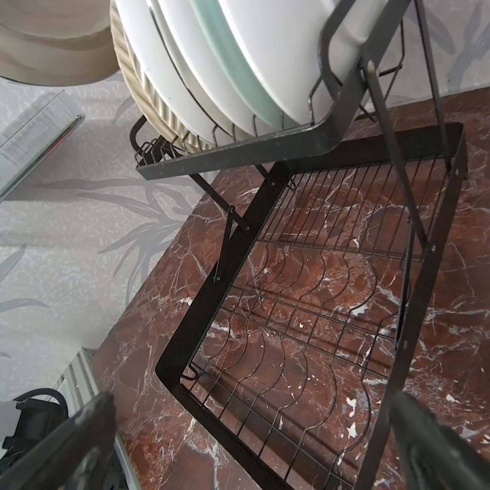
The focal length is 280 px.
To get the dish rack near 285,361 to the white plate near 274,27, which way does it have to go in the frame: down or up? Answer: up
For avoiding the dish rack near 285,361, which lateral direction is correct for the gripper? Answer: left
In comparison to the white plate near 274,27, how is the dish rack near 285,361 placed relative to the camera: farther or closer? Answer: farther
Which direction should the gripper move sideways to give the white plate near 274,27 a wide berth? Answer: left
